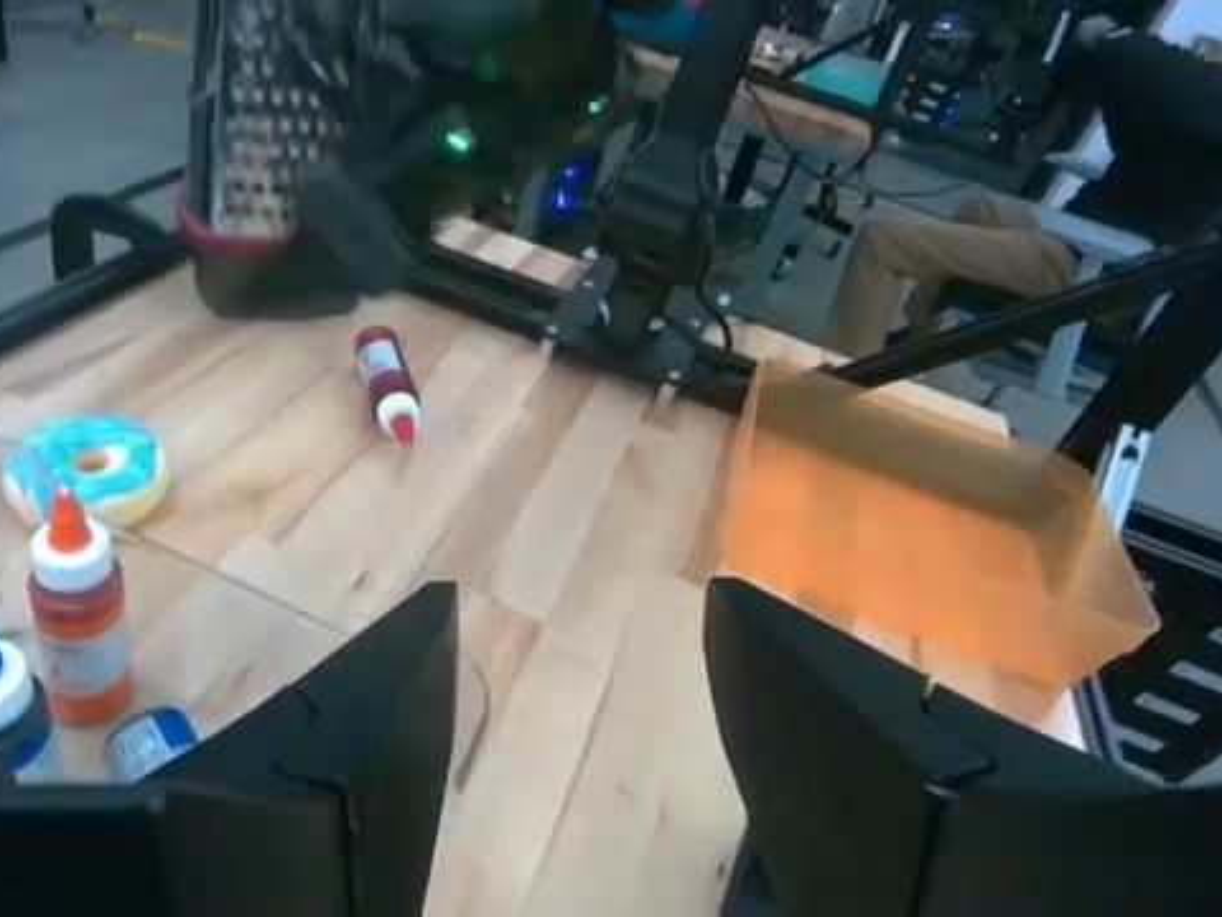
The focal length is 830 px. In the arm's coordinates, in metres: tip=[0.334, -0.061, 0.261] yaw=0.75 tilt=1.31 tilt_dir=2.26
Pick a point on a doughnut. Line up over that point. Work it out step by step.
Doughnut: at (90, 454)
Going straight down, the gripper lands: below the picture
Error right in the picture ≈ -0.205 m
Error up in the picture ≈ 0.305 m
Picture right, in the arm's axes = (cos(yaw), sin(yaw)) = (cos(0.75), sin(0.75)) = (0.732, 0.682)
Picture up, in the arm's axes = (-sin(yaw), cos(yaw)) = (-0.682, 0.732)
Move = error right × picture right + error up × picture up = -0.205 × (0.732, 0.682) + 0.305 × (-0.682, 0.732) = (-0.358, 0.083) m
Target = tip + move = (0.334, -0.061) + (-0.358, 0.083) = (-0.024, 0.022) m
Distance to move = √((-0.358)² + 0.083²) = 0.367 m
Already lined up (within 0.02 m)? 0.367 ≥ 0.02, so no
